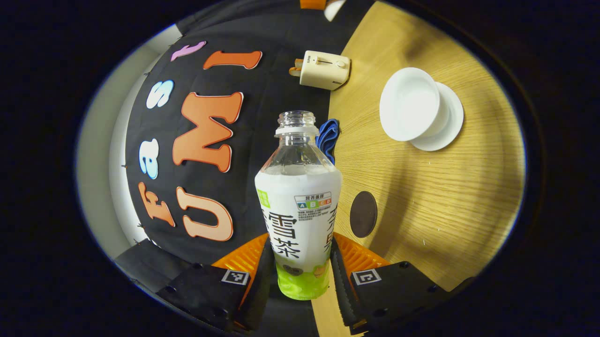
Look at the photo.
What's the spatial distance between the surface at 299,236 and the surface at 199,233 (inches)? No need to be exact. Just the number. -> 29
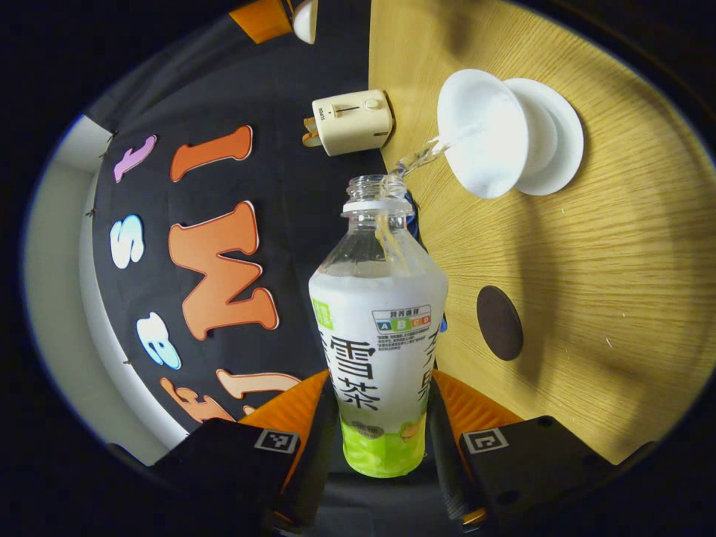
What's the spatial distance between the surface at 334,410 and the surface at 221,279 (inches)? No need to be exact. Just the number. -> 22
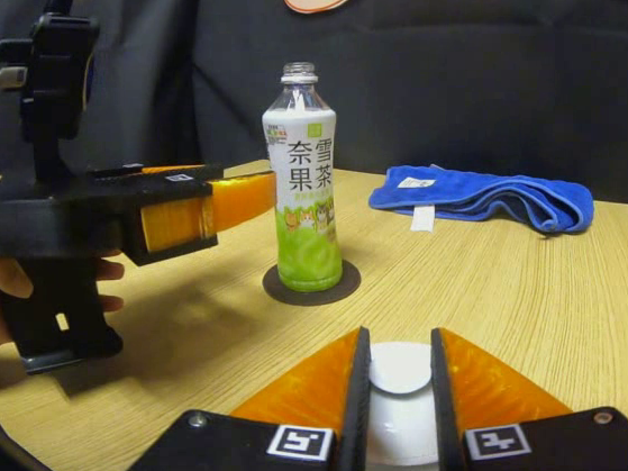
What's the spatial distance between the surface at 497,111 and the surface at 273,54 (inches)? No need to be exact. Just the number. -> 20
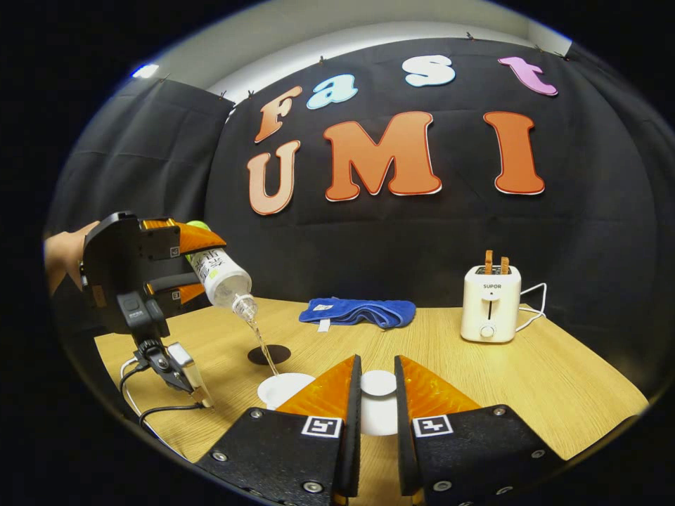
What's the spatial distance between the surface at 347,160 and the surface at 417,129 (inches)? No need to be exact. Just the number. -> 9
